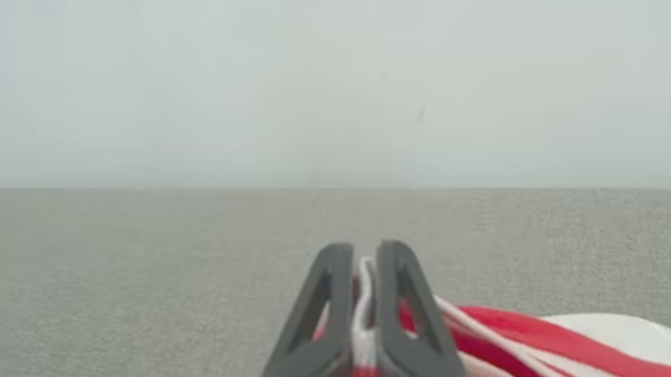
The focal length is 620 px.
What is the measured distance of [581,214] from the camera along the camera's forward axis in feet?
1.21

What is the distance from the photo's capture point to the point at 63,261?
402 mm

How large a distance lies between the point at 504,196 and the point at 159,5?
0.38 metres

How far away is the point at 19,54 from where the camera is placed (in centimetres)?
68.4

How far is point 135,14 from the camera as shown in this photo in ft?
2.03

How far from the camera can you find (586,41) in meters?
0.50

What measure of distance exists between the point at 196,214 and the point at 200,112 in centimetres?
22.6

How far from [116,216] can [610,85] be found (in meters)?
0.41

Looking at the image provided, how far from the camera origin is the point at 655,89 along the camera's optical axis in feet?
1.62

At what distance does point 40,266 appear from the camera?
0.40m

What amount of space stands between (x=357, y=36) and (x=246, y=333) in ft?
1.09

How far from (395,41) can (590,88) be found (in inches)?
6.81

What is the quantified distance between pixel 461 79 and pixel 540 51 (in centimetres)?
7.1

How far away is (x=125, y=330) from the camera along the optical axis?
32.7 centimetres

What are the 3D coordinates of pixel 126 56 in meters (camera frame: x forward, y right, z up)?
(0.643, -0.207, 0.131)

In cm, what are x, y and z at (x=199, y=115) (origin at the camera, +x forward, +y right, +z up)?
(64.6, -13.8, 7.4)

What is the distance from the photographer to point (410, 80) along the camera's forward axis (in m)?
0.56

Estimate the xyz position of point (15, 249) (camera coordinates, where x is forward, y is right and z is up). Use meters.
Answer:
(0.429, -0.217, -0.042)
